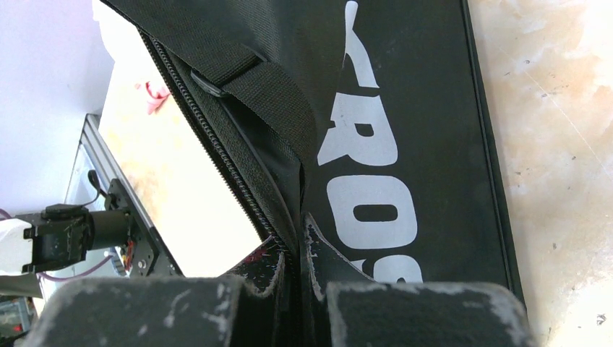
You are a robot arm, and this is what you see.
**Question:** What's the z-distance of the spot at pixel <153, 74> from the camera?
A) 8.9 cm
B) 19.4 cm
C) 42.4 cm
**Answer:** C)

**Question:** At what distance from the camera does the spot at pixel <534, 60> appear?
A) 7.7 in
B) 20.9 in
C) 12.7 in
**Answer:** A)

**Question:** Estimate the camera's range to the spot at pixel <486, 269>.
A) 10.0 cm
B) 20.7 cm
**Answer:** B)

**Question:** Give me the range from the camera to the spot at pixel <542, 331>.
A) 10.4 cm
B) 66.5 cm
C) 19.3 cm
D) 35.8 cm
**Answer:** C)

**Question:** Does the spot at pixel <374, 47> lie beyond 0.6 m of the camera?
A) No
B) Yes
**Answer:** A)

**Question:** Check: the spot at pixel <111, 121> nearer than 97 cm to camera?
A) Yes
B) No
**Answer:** A)

